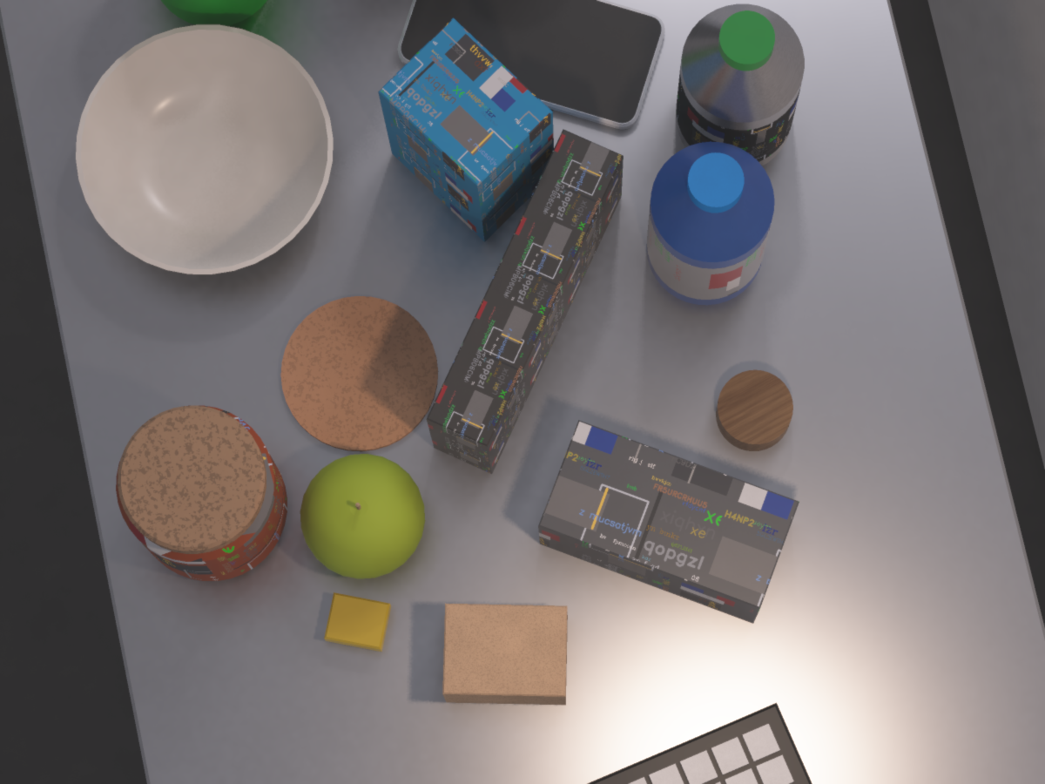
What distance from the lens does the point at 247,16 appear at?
1925mm

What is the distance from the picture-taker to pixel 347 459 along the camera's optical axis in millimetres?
1828

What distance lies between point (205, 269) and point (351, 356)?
0.099 meters

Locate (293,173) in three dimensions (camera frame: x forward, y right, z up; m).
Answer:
(1.898, -0.133, 0.127)

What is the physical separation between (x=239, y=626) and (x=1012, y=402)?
3.346ft

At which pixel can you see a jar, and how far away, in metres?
(201,492), 1.766 metres

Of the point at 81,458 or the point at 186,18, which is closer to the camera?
the point at 186,18

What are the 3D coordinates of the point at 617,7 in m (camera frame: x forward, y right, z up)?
(1.917, 0.056, 0.226)

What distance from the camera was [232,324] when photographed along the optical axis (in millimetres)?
1894

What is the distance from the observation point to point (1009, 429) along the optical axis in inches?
106.15

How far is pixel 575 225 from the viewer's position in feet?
5.916

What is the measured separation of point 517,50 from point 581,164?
13.2 centimetres

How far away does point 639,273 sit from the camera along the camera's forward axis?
6.218ft

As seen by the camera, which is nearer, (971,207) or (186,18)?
(186,18)

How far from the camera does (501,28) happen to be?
1916mm

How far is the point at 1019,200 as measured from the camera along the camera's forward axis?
8.357 feet

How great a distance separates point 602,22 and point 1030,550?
0.916 m

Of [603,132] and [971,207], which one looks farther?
[971,207]
